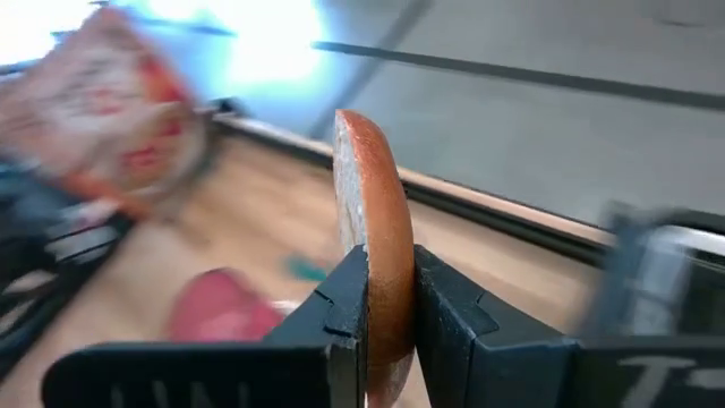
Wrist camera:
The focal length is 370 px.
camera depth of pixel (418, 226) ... 503 millimetres
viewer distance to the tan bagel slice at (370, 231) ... 92 millimetres
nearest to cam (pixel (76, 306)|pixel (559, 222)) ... Pixel (559, 222)
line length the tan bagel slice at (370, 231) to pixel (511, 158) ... 1516 millimetres
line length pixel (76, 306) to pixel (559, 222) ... 828 millimetres
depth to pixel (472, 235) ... 471 millimetres
